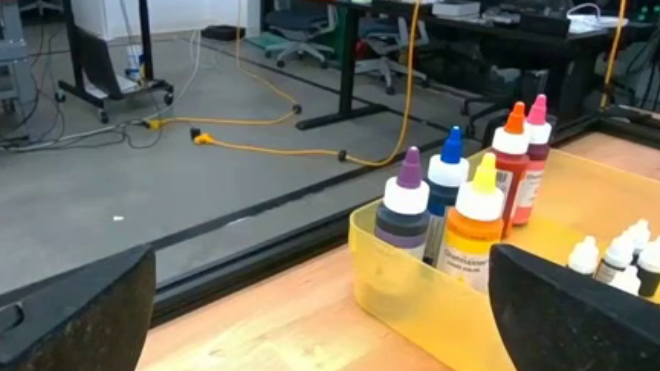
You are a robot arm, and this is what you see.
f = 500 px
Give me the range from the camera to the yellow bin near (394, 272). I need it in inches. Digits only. 12.5
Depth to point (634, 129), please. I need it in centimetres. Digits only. 73.6
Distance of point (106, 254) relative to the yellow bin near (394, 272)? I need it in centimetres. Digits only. 169.8
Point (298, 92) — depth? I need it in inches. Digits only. 139.7
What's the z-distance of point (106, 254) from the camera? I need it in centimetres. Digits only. 176.0
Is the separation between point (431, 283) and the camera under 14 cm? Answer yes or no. no
